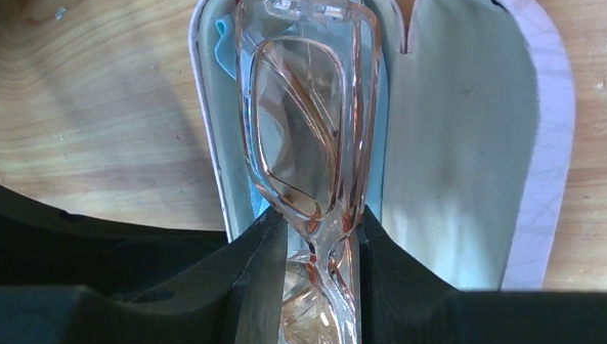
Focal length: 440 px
[request] Tell me how far into the scene pixel x=399, y=188 sits, measured from the camera. (in cm) Roughly is fine. Number only.
[reply] 16
[request] What's the camera's distance to pixel x=595, y=233 (cm)? Roughly is fine. Number only.
[reply] 14
[request] I'd like the distance from the camera to pixel x=413, y=55. (in cm) Roughly is fine. Number only.
[reply] 13
[request] Distance of pixel x=399, y=188 relative to pixel x=395, y=42 (cm)? Roughly is fine. Number only.
[reply] 5
